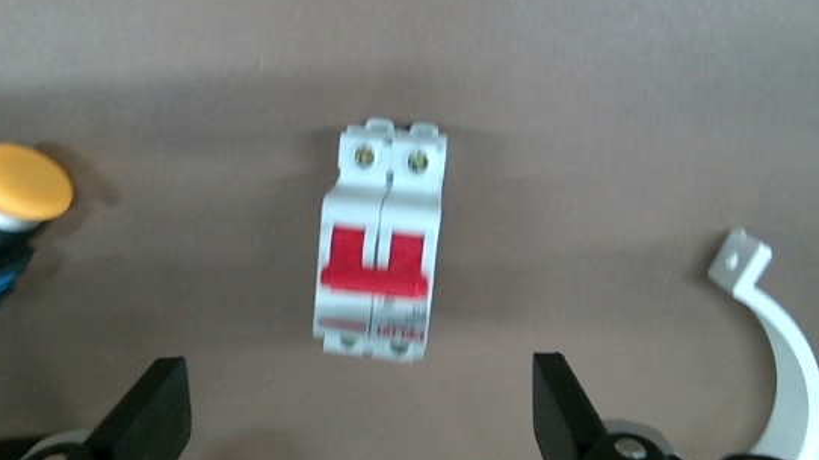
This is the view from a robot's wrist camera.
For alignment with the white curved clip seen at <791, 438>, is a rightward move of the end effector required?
yes
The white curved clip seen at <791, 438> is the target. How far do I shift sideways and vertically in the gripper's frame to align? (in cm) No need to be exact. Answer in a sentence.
To line the gripper up with the white curved clip seen at <791, 438> in its own frame, it should move 16cm right and 6cm down.
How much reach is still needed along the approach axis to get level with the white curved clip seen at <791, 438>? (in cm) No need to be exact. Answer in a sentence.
To be level with the white curved clip seen at <791, 438>, the gripper must still advance 5cm.
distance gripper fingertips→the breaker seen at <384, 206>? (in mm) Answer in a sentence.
Measured from the fingertips, the breaker seen at <384, 206> is 48mm away.
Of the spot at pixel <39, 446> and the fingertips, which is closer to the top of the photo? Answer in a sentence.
The fingertips are nearer the top of the photo than the spot at pixel <39, 446>.
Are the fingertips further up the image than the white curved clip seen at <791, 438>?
Yes.
